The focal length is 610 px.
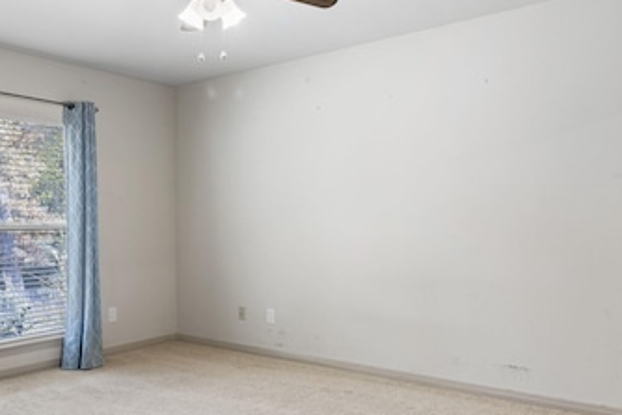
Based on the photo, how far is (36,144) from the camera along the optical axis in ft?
14.7

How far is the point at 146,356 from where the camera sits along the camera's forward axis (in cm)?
494

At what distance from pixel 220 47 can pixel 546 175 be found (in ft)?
7.84

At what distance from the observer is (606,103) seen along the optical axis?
12.2ft

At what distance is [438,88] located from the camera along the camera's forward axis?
4299 millimetres

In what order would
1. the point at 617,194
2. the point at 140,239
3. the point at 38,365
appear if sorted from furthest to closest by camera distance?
the point at 140,239
the point at 38,365
the point at 617,194

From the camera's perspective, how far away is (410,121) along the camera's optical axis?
174 inches

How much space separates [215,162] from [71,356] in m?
2.07

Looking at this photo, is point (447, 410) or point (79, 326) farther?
point (79, 326)

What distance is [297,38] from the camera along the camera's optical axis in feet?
14.3

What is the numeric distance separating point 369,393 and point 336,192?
153 cm

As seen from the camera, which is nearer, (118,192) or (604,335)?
(604,335)

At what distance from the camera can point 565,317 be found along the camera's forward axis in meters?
3.80

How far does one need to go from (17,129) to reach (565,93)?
370 cm

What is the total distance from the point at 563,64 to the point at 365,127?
1335mm

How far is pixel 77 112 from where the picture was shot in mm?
4618

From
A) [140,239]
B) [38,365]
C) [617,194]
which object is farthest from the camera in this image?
[140,239]

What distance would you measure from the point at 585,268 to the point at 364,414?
1535 mm

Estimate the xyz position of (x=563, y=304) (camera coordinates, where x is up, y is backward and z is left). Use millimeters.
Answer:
(-584, -3809, -1477)

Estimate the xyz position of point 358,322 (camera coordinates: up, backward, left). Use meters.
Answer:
(-0.87, -4.60, -0.34)

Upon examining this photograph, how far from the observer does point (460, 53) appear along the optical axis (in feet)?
13.8

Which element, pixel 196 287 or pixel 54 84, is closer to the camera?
pixel 54 84

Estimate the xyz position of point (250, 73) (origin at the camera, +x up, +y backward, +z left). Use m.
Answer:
(1.13, -5.22, 0.53)
